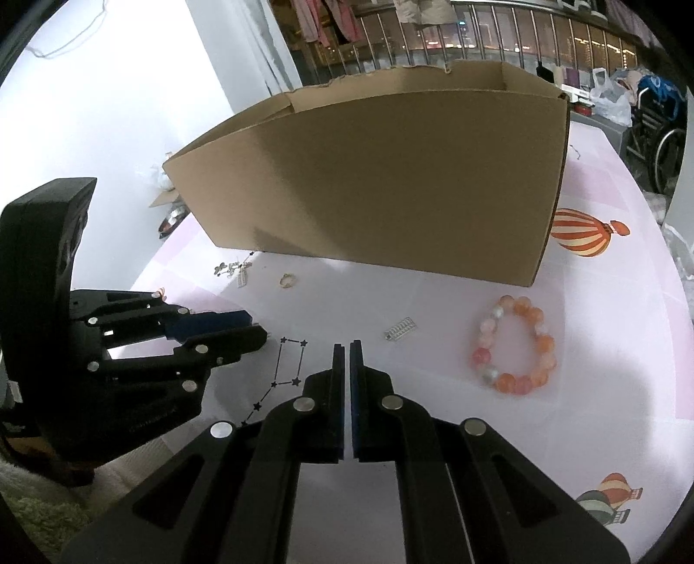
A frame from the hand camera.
Are the camera and the point at <245, 420> less than 10 inches apart? Write 1 for yes and 0 for no.
Answer: 1
Are the camera and the printed star constellation at <288, 372> less than 3 inches apart? Write 1 for yes and 0 for no.
Answer: 0
Are the camera and the small silver comb-like charm at <399, 329> less than 10 inches apart? Write 1 for yes and 0 for no.
Answer: 1
Are the camera and the point at <406, 76> less than 6 inches apart? Write 1 for yes and 0 for no.
Answer: 0
Are the camera and the point at <469, 142> less than 1.7 inches apart? Write 1 for yes and 0 for no.
Answer: 0
